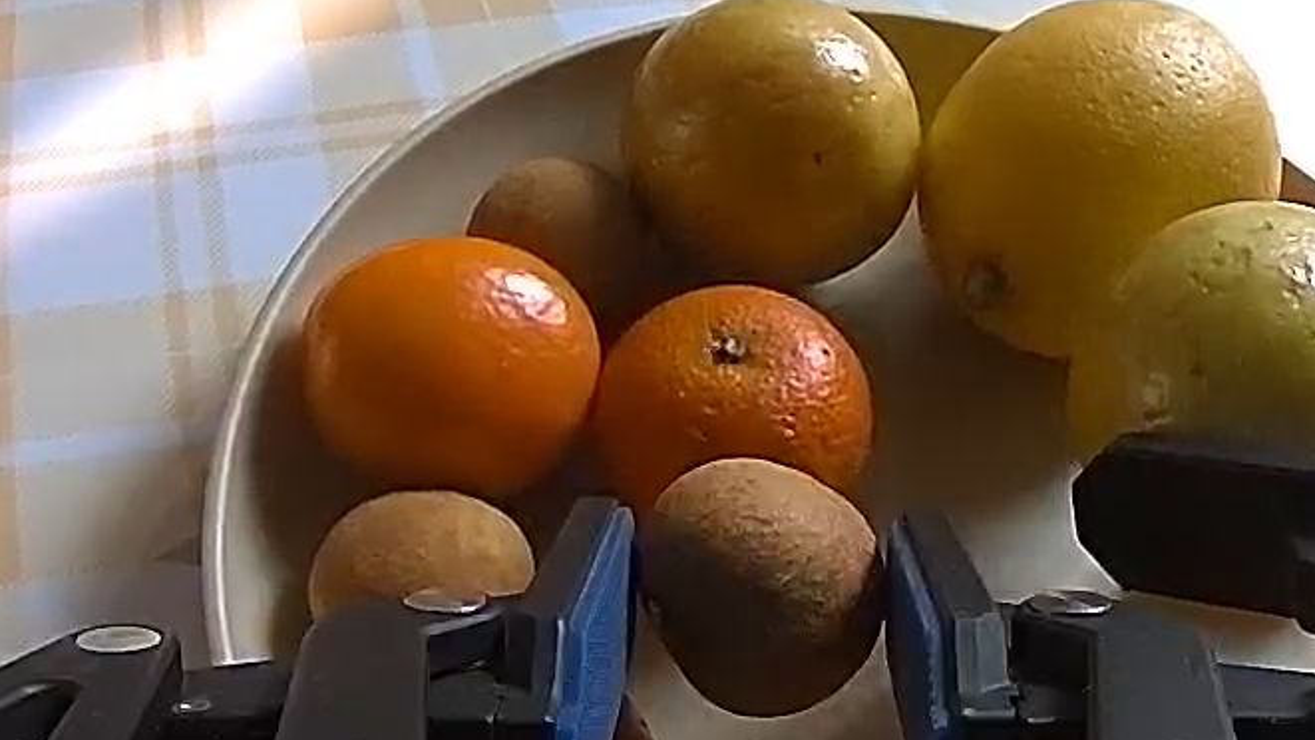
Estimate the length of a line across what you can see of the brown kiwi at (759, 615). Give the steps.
Actual span ≈ 2.7 cm
Edge pixels: (759, 460), (759, 719)
Apparent span = 719 − 460 = 259 px
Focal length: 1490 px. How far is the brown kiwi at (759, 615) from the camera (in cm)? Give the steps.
Distance from the camera = focal length × actual span ÷ apparent span = 1490 × 2.7 ÷ 259 = 15.5 cm
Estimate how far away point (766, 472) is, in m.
0.155
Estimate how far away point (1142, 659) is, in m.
0.099
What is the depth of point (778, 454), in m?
0.187
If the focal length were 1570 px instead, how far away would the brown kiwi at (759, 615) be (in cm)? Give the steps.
Distance from the camera = focal length × actual span ÷ apparent span = 1570 × 2.7 ÷ 259 = 16.4 cm
